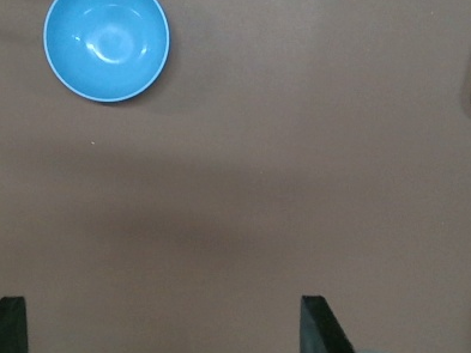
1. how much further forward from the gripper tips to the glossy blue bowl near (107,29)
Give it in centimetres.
38.2 centimetres
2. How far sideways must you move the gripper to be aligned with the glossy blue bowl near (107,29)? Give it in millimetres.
Left 90 millimetres
